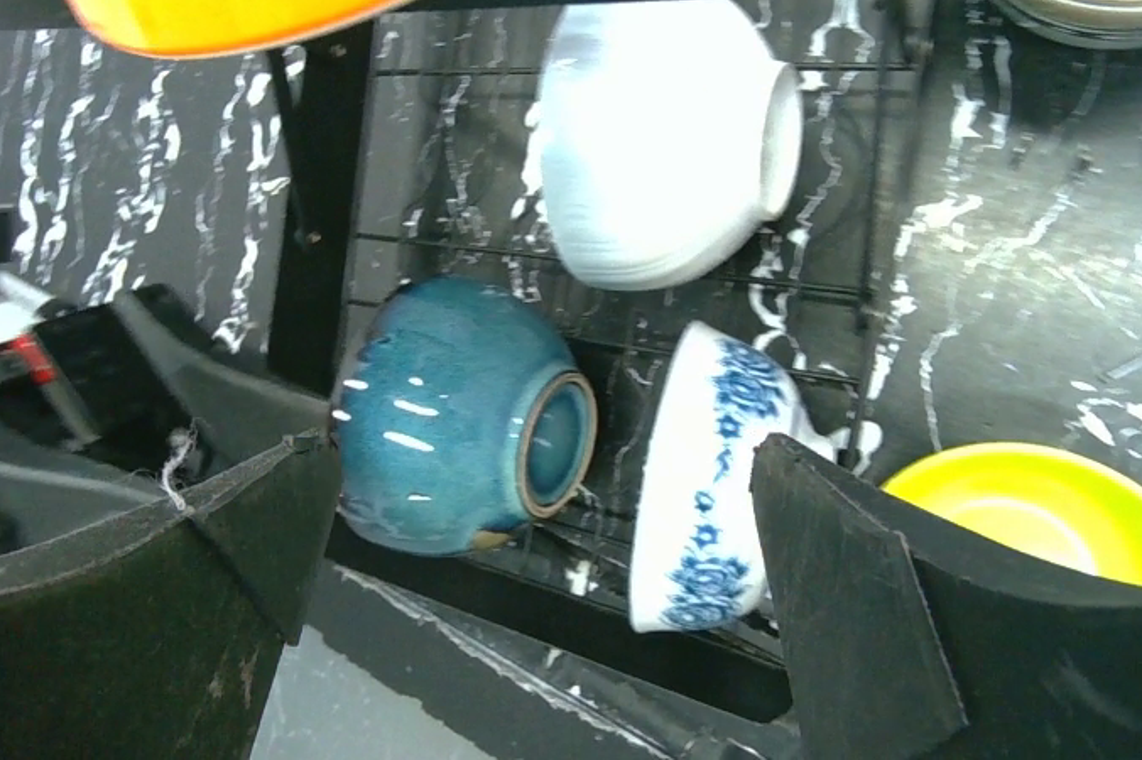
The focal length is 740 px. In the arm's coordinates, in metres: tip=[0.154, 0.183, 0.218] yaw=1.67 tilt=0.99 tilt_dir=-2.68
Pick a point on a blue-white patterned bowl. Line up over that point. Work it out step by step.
Blue-white patterned bowl: pixel (728, 404)
Spot straight below the gripper: (686, 424)
Gap right in the picture ≈ 0.010 m
Gap up in the picture ≈ 0.006 m
Picture right, in the arm's axes = (cos(yaw), sin(yaw)) = (cos(1.67), sin(1.67)) = (-0.099, 0.995)
Picture up, in the arm's axes = (-sin(yaw), cos(yaw)) = (-0.995, -0.099)
Move = gap right × picture right + gap up × picture up = 0.010 × (-0.099, 0.995) + 0.006 × (-0.995, -0.099) = (-0.007, 0.009) m
Target = tip + move = (0.154, 0.183) + (-0.007, 0.009) = (0.147, 0.192) m
Length of the move = √((-0.007)² + 0.009²) = 0.011 m
Lined up already (within 0.02 m)? 0.011 < 0.02, so yes
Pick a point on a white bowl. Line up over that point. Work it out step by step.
White bowl: pixel (669, 97)
Spot straight below the gripper: (686, 424)
Gap right in the picture ≈ -0.004 m
Gap up in the picture ≈ 0.103 m
Picture right, in the arm's axes = (cos(yaw), sin(yaw)) = (cos(1.67), sin(1.67)) = (-0.099, 0.995)
Picture up, in the arm's axes = (-sin(yaw), cos(yaw)) = (-0.995, -0.099)
Move = gap right × picture right + gap up × picture up = -0.004 × (-0.099, 0.995) + 0.103 × (-0.995, -0.099) = (-0.102, -0.014) m
Target = tip + move = (0.154, 0.183) + (-0.102, -0.014) = (0.052, 0.169) m
Length of the move = √((-0.102)² + (-0.014)²) = 0.103 m
Lined up already (within 0.02 m)? 0.103 ≥ 0.02, so no
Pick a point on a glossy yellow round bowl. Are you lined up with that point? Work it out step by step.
Glossy yellow round bowl: pixel (1033, 497)
Spot straight below the gripper: (686, 424)
Gap right in the picture ≈ 0.100 m
Gap up in the picture ≈ -0.031 m
Picture right, in the arm's axes = (cos(yaw), sin(yaw)) = (cos(1.67), sin(1.67)) = (-0.099, 0.995)
Picture up, in the arm's axes = (-sin(yaw), cos(yaw)) = (-0.995, -0.099)
Move = gap right × picture right + gap up × picture up = 0.100 × (-0.099, 0.995) + (-0.031) × (-0.995, -0.099) = (0.021, 0.103) m
Target = tip + move = (0.154, 0.183) + (0.021, 0.103) = (0.175, 0.286) m
Length of the move = √(0.021² + 0.103²) = 0.105 m
Lined up (within 0.02 m)? 0.105 ≥ 0.02, so no
